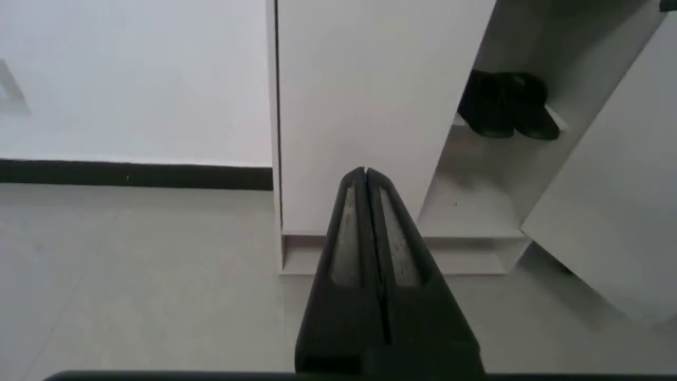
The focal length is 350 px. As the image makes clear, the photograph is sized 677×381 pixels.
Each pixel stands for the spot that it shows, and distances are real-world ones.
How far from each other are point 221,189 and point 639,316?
1.954 ft

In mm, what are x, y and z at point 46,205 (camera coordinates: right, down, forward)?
(-470, 18, 556)

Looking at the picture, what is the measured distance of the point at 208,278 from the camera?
1.606ft

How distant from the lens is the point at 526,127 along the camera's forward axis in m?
0.377

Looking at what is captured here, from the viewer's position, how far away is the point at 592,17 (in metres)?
0.378

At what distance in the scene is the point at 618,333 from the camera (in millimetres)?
483

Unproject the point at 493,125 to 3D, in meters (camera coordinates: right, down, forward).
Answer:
(0.167, -0.074, 0.367)

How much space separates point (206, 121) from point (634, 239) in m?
0.561

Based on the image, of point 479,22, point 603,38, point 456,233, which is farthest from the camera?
point 456,233

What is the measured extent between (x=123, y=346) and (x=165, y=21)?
403 millimetres

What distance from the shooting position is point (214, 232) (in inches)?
21.55

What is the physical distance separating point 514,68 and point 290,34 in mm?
379

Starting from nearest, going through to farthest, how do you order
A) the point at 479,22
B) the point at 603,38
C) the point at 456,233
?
the point at 479,22 → the point at 603,38 → the point at 456,233

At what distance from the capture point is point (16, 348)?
40.4 centimetres

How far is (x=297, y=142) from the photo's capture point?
1.071ft

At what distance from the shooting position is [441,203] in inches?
19.71

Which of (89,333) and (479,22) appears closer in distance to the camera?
(479,22)

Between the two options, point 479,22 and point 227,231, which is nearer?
point 479,22

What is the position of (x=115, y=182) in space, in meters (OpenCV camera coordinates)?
(-0.377, -0.021, 0.588)

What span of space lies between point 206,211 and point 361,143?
34.7 cm

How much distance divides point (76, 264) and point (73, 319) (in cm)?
8.9

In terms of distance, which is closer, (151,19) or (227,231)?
(151,19)

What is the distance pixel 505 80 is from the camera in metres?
0.419
